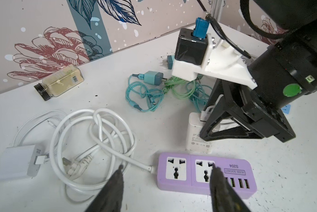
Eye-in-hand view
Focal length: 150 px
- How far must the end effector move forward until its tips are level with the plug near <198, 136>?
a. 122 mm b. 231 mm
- a
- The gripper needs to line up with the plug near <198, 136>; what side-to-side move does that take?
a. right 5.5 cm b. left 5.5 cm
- a
